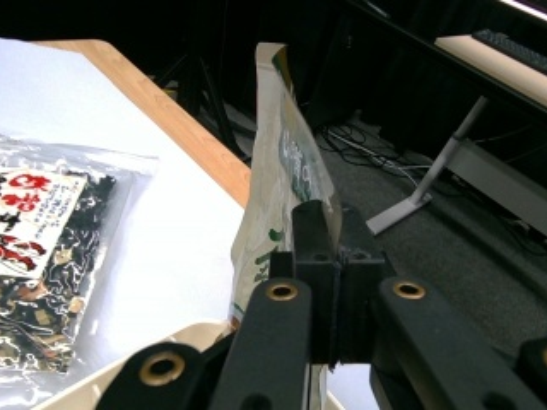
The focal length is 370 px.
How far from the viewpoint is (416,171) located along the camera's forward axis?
6.185 ft

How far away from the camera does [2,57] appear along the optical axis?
0.51 m

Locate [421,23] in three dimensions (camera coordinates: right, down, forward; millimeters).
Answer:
(697, -857, 1705)

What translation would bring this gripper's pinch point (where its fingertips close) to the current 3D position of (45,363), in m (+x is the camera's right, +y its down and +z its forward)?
(-0.162, 0.096, 0.136)

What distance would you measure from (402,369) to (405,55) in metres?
2.00

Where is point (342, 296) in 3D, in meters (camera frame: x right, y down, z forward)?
(0.015, 0.020, 0.080)

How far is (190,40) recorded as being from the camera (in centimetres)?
146.1

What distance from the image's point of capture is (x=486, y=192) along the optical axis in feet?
4.79

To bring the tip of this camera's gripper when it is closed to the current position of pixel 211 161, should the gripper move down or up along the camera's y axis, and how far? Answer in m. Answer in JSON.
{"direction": "up", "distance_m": 0.063}

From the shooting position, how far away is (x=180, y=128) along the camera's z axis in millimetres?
520

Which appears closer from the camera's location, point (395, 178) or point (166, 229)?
point (166, 229)

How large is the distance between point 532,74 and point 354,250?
1220mm

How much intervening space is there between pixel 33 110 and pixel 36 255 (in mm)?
245

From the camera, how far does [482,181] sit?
1460 millimetres

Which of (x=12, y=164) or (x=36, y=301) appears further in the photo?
(x=12, y=164)

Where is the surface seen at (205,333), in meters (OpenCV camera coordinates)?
(-0.045, 0.087, 0.254)

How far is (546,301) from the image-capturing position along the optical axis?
57.22 inches

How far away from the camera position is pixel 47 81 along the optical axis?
503 mm

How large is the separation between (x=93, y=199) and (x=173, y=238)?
81 millimetres

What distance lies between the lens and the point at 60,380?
9.68 inches

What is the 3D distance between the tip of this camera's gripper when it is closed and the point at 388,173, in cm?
182.8

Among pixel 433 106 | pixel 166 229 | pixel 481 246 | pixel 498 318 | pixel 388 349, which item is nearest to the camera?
pixel 388 349

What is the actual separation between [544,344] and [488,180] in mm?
1615

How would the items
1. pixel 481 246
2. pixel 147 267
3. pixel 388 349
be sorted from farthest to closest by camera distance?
1. pixel 481 246
2. pixel 147 267
3. pixel 388 349

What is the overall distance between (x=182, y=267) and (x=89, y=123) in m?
0.24

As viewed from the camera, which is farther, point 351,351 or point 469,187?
point 469,187

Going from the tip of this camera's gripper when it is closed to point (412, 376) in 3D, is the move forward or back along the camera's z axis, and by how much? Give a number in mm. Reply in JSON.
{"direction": "back", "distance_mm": 56}
